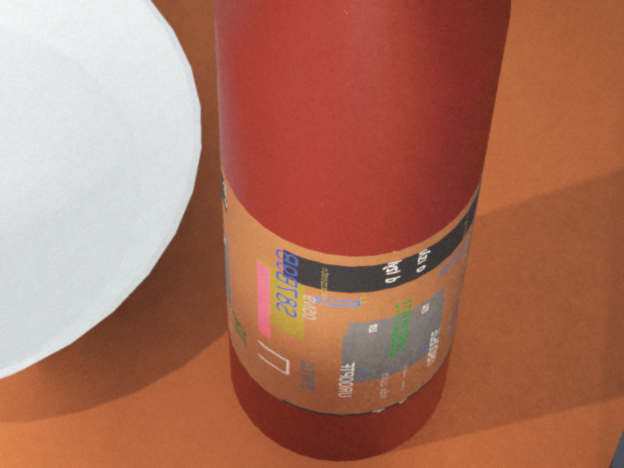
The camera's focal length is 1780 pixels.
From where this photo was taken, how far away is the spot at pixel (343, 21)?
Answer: 48.9 centimetres
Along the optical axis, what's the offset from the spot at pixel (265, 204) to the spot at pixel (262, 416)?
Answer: 13.1 centimetres
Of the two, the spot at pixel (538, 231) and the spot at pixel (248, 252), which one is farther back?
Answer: the spot at pixel (538, 231)
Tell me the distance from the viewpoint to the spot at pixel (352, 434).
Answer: 67.9 centimetres
